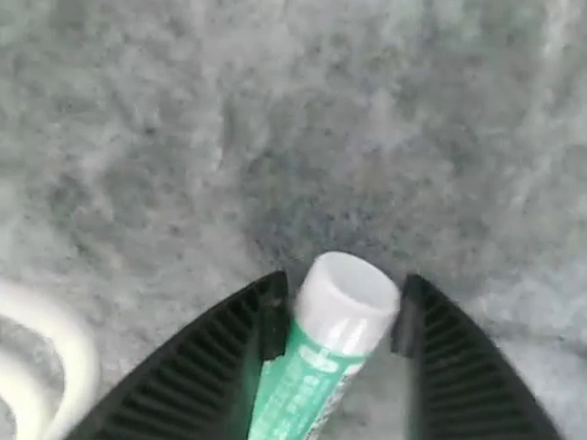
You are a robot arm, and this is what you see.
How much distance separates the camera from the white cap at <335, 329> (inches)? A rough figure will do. 5 in
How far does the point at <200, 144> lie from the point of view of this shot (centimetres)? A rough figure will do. 12 cm
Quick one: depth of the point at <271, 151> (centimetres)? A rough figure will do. 12 cm
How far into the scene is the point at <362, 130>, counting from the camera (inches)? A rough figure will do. 4 in
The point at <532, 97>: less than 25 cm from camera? Yep
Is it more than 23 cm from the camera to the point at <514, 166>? Nope
